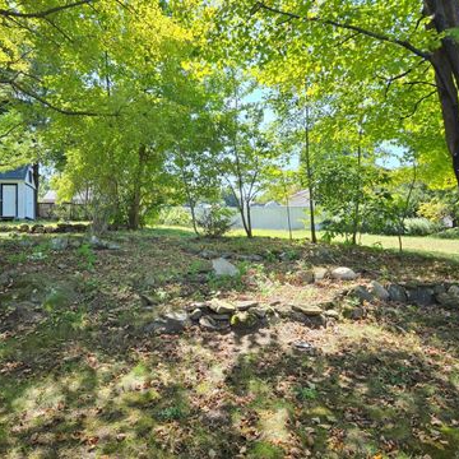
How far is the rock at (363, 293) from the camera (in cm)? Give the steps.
Edges: (353, 287), (372, 301)
Real size: about 28.7 cm
Size in the image = sqrt((372 - 353)^2 + (301 - 287)^2) = 24 px
Focal length: about 380 px
Distance = focal length * real size / size in the image = 380 * 28.7 / 24 = 454.4 cm
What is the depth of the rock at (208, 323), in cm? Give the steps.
Edges: (198, 320), (218, 327)
Real size: about 22.4 cm
Size in the image = sqrt((218 - 198)^2 + (327 - 320)^2) = 21 px
Distance = focal length * real size / size in the image = 380 * 22.4 / 21 = 405.3 cm
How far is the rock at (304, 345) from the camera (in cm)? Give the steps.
Edges: (292, 344), (314, 348)
Real size: about 22.1 cm
Size in the image = sqrt((314 - 292)^2 + (348 - 344)^2) = 22 px
Distance = focal length * real size / size in the image = 380 * 22.1 / 22 = 381.7 cm
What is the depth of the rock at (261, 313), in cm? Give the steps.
Edges: (249, 312), (274, 312)
Real size: about 26.8 cm
Size in the image = 274 - 249 = 25 px
Distance = focal length * real size / size in the image = 380 * 26.8 / 25 = 407.4 cm
